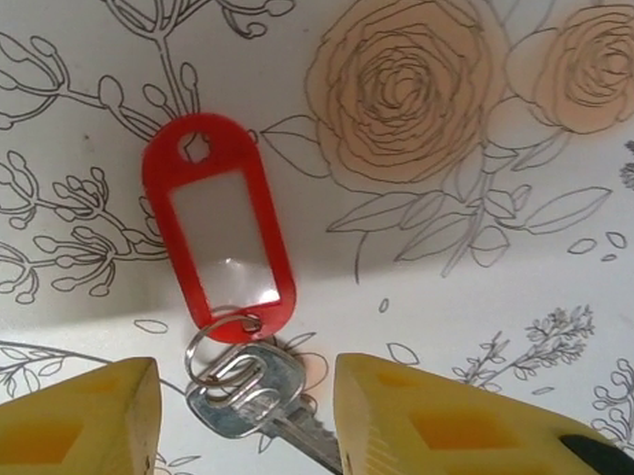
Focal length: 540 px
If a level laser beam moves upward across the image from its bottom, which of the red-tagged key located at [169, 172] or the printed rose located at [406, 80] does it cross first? The red-tagged key
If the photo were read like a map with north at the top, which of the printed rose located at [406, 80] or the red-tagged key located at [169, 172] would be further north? The printed rose
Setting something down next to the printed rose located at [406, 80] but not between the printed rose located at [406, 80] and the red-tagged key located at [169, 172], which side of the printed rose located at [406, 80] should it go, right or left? Right
